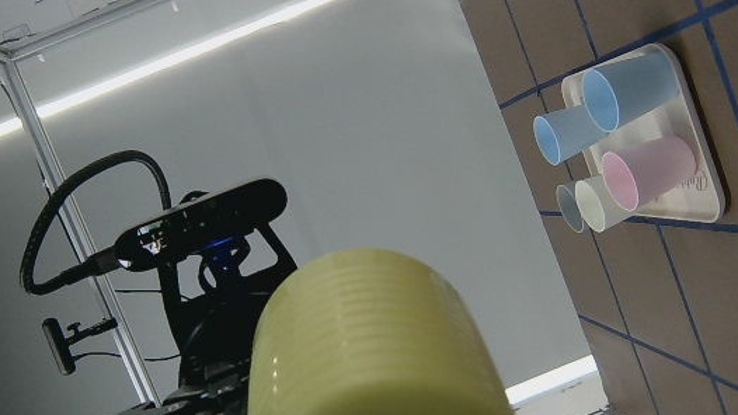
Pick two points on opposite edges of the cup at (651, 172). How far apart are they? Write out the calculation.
Actual size ≈ 6.3 cm
Endpoints: (636, 146), (663, 192)
Size in pixels = √((663 - 636)² + (192 - 146)²) = 53 px
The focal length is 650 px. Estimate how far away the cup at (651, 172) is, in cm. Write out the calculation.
Distance = focal length × actual size / size in pixels = 650 × 6.3 / 53 = 77.3 cm
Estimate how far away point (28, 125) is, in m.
1.390
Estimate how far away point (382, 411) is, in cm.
13.1
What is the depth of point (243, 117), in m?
2.553
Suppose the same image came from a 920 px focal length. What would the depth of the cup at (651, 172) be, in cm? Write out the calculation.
Distance = focal length × actual size / size in pixels = 920 × 6.3 / 53 = 109.4 cm
